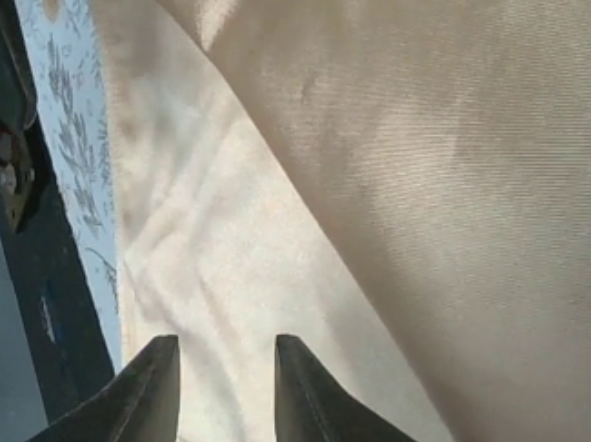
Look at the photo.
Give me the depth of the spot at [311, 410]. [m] 0.099 meters
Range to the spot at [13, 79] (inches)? 7.5 inches
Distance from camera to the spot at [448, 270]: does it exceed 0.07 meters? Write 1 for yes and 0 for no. 1
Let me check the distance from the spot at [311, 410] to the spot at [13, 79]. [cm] 13.6 centimeters
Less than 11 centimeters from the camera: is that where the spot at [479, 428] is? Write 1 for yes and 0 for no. 0
